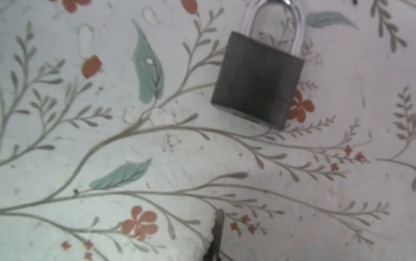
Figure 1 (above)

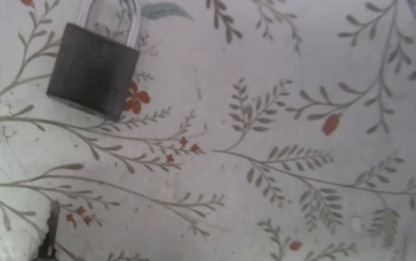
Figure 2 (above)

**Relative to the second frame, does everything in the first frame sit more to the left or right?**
right

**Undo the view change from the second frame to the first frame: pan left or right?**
right

